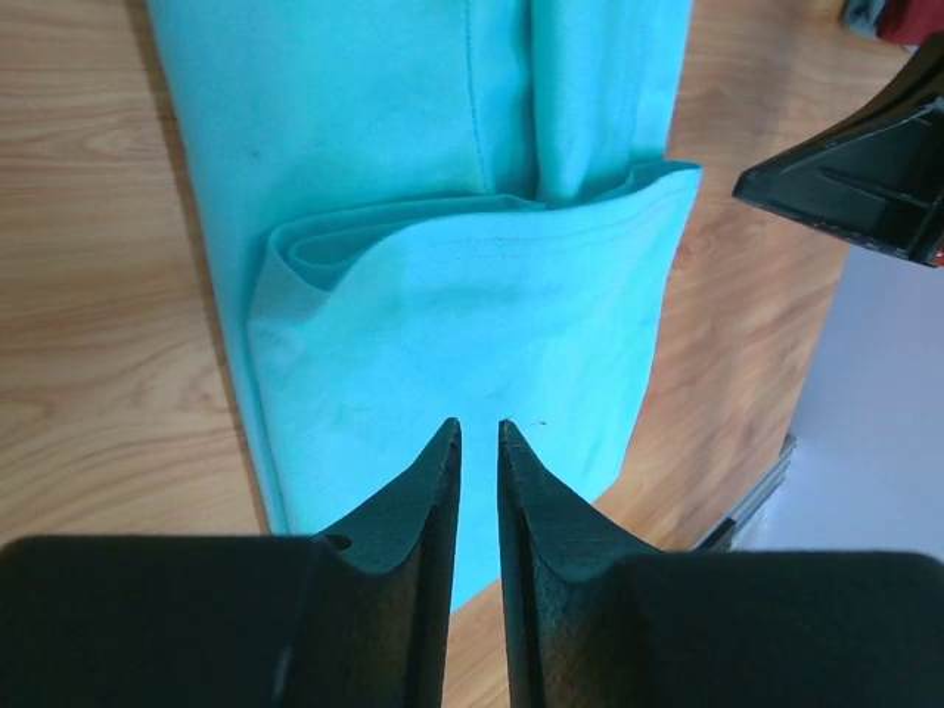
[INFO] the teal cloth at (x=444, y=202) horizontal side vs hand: Left.
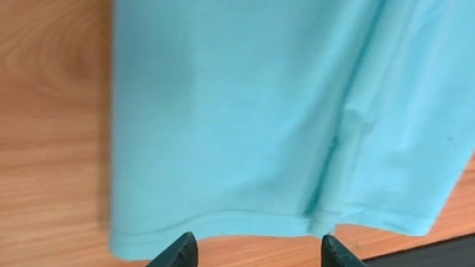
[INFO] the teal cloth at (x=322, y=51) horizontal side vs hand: Right.
